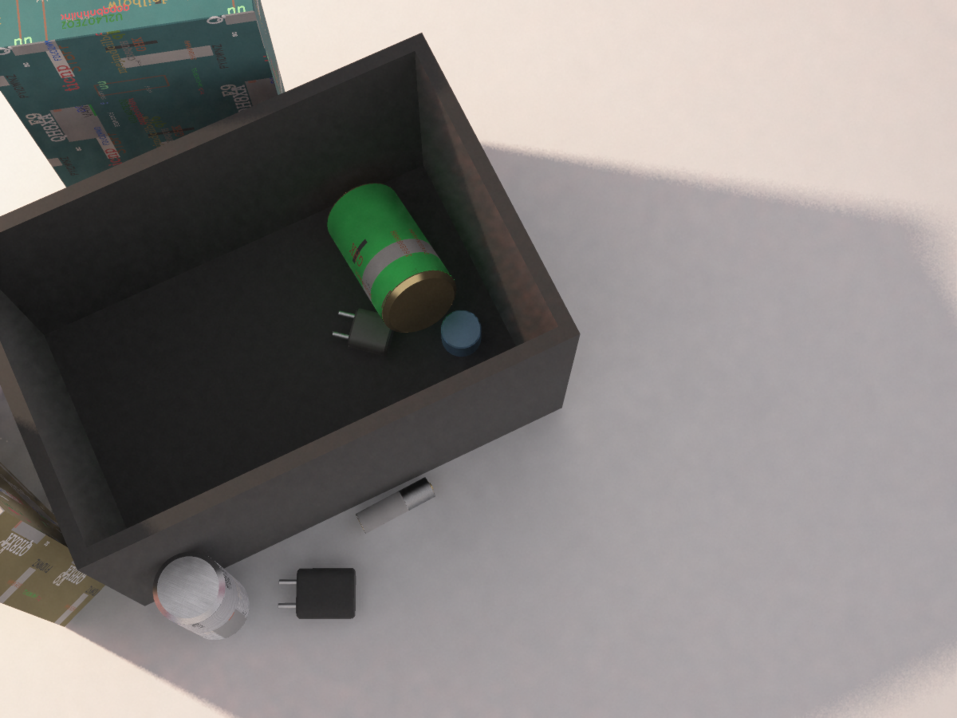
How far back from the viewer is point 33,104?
1.134 m

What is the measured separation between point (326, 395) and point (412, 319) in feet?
0.360

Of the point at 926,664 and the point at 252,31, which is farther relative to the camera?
the point at 926,664

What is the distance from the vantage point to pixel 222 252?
130.5cm

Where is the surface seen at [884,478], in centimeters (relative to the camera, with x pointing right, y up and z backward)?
(33.9, -9.9, -126.4)

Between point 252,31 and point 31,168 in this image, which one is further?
point 31,168

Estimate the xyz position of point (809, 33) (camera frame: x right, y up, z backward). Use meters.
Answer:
(0.299, 0.295, -1.373)

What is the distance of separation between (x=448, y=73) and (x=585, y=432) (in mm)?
350

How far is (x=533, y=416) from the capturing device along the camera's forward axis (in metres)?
1.258

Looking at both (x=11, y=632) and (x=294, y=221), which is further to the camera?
(x=294, y=221)

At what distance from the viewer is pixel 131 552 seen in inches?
41.17

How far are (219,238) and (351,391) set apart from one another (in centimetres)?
16.9

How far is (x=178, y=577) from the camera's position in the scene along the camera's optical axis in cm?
110.5

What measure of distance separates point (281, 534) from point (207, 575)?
0.122m

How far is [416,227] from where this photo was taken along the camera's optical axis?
1247 millimetres

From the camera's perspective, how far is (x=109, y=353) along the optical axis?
1.286 metres

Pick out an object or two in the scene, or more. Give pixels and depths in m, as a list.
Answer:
- battery [395, 505]: 1.237 m

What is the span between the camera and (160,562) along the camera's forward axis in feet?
3.659
